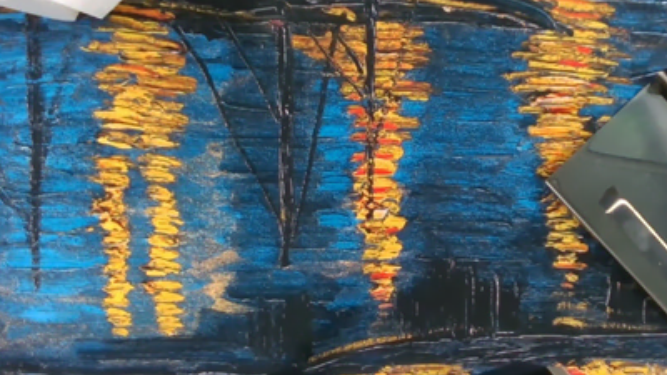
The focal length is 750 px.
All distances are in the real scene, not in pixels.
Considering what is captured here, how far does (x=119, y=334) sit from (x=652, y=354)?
31.4 centimetres

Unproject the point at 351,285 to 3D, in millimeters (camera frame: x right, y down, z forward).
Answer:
(10, 58, 444)

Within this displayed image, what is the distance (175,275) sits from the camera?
1.489 ft

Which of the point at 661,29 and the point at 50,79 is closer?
the point at 661,29

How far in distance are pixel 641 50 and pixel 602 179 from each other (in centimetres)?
7.9

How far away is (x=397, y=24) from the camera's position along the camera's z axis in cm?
43.9

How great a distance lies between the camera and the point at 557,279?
17.10 inches

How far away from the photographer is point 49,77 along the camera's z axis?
1.498 ft

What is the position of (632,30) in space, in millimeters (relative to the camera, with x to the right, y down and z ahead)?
(175, -92, 428)

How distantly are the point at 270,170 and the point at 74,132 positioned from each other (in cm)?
11.6

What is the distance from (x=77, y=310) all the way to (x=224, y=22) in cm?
18.9

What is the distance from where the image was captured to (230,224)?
45.0 centimetres

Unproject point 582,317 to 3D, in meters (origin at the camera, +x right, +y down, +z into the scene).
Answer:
(0.147, 0.077, 0.434)

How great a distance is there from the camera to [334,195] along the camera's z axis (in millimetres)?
444

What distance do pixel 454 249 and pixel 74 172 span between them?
22.6cm

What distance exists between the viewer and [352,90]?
442mm

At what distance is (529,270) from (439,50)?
14.0 centimetres

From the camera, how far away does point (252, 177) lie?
1.471ft

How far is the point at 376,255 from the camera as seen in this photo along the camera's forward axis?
443mm
